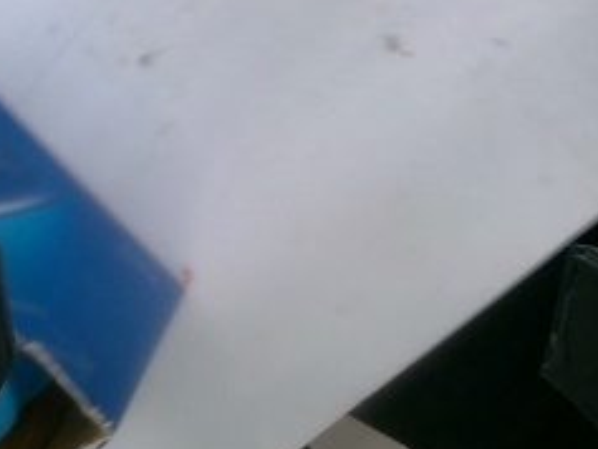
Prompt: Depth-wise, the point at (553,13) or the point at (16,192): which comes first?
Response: The point at (16,192).

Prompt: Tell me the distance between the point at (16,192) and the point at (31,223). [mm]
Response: Approx. 21 millimeters.

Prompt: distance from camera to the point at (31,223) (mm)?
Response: Approx. 244 millimeters.

